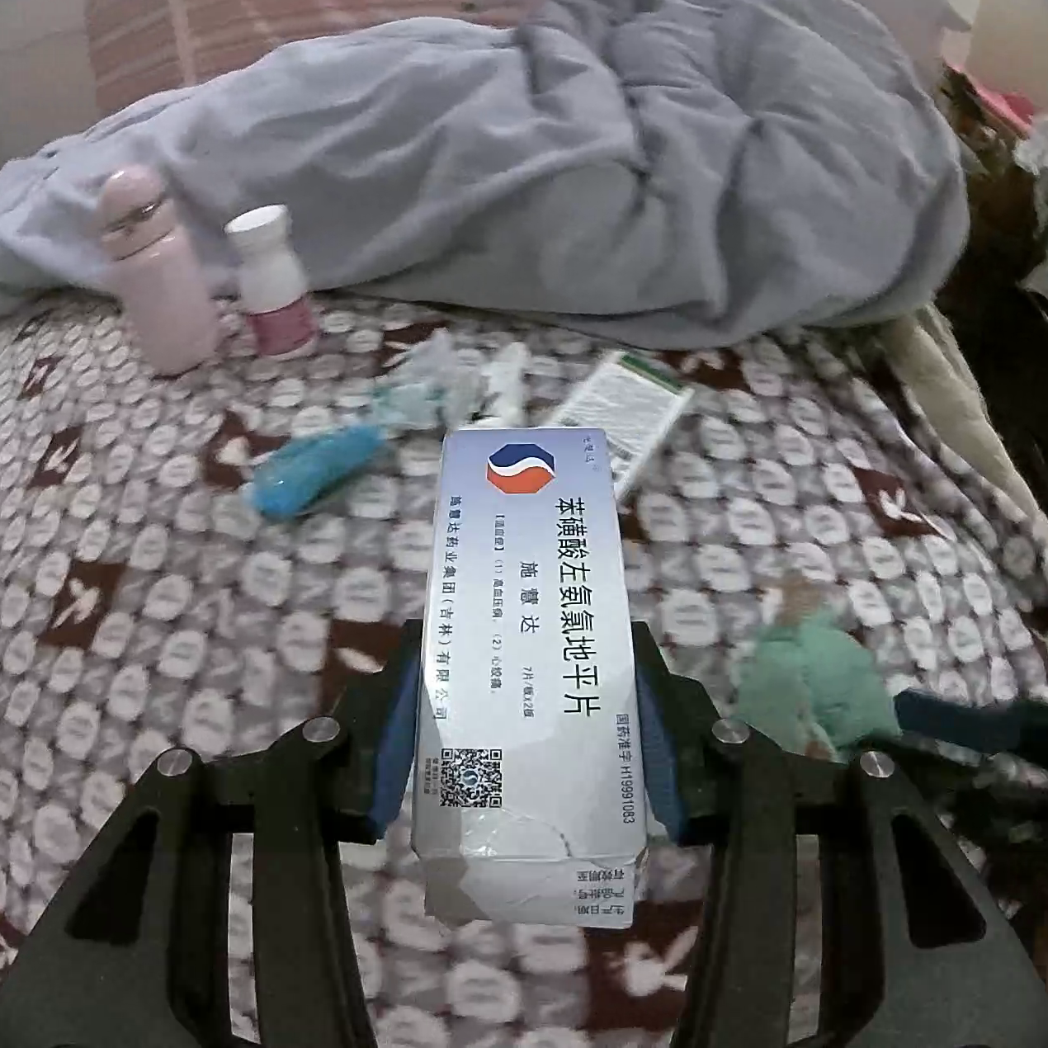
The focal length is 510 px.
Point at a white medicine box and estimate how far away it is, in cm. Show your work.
Position in the image: (527, 636)
Endpoints: (422, 669), (635, 681)
Apparent size = √((635 - 422)² + (681 - 669)²) = 213 px
Real size ≈ 4.4 cm
Distance = focal length × real size / apparent size = 510 × 4.4 / 213 = 10.5 cm
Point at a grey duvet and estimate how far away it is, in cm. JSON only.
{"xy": [573, 158], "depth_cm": 23.9}
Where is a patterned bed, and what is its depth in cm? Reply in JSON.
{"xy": [119, 554], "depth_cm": 21.6}
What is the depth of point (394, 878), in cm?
14.4
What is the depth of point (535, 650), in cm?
10.2
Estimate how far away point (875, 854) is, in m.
0.04
